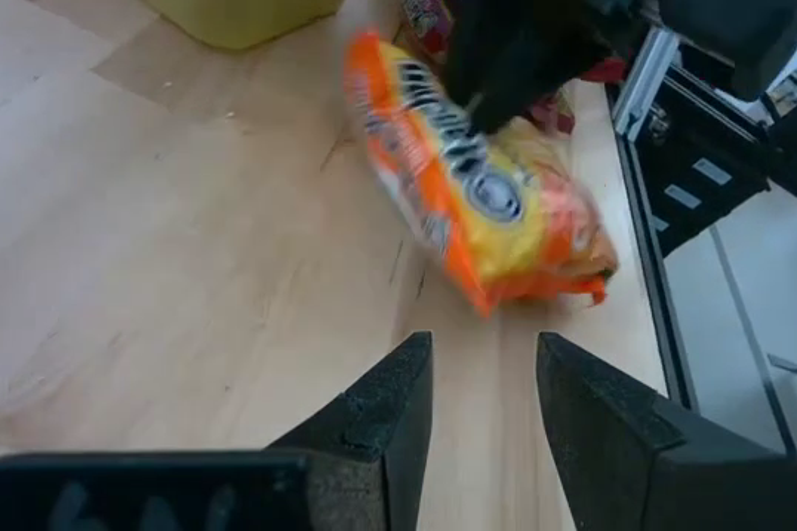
1. Looking down the gripper's axis, how far ahead of the tips is the yellow bin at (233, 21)? Answer in metres. No need to be exact.
0.14
2. Measure how far the packet at (499, 212) sits above or below the gripper's centerline in the wrist view. Answer in metres. No need to be exact. Positive means up.
0.02
3. Before approaching the yellow bin, how far must I move horizontally and vertically to be lined up? Answer in metres. No need to be exact. Use signs: + is left and up.
(0.10, 0.09)
4. What forward distance along the tool axis separates the fingertips from the packet at (499, 212)? Answer in metres. No need to be exact.
0.06
